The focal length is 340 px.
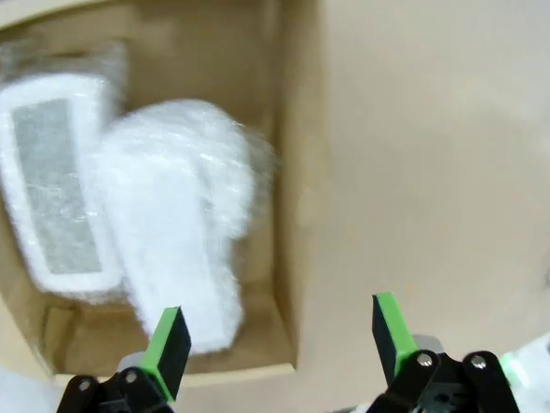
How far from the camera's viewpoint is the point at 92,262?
0.606 ft

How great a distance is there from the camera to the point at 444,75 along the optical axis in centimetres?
23.4

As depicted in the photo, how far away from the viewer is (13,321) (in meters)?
0.159

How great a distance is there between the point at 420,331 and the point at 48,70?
1.406 feet

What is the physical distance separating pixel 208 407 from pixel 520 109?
47.2cm

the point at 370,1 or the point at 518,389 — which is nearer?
the point at 370,1

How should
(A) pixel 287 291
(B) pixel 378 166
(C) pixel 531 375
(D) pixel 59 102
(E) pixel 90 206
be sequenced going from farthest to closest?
(C) pixel 531 375 → (B) pixel 378 166 → (A) pixel 287 291 → (E) pixel 90 206 → (D) pixel 59 102

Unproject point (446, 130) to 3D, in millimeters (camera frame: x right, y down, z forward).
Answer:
(144, -65, 255)

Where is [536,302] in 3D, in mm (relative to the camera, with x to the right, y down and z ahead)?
(407, 146, 400)

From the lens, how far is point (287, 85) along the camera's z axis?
0.195 m

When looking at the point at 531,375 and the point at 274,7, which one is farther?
the point at 531,375

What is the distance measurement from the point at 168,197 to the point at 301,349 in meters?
0.132

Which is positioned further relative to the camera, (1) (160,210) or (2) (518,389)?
(2) (518,389)

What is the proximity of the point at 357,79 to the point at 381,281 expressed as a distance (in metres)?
0.187

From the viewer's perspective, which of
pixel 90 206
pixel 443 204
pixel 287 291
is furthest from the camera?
pixel 443 204

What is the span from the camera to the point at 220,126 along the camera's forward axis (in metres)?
0.151

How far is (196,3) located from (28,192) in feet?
0.510

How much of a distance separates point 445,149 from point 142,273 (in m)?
0.250

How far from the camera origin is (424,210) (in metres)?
0.284

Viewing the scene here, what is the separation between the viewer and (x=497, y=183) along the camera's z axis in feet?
0.942

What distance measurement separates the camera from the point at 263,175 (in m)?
0.241

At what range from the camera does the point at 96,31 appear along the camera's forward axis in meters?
0.181

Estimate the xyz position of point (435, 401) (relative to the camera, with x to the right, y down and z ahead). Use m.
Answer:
(0.051, 0.061, 0.086)
